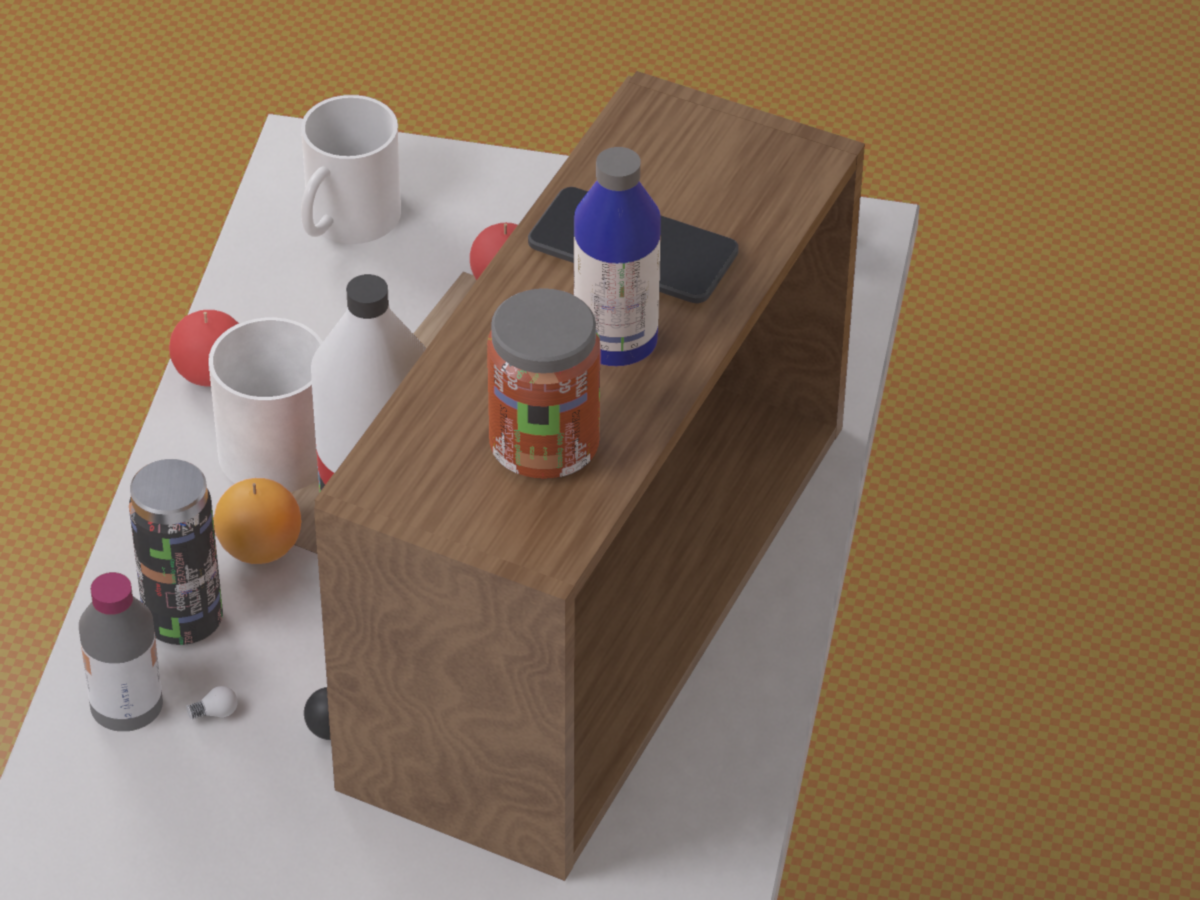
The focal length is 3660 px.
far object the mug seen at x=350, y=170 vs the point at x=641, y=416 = mug seen at x=350, y=170
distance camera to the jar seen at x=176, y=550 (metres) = 2.7
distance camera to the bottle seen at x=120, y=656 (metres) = 2.7
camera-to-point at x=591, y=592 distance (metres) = 2.8
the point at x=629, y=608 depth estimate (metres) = 2.8
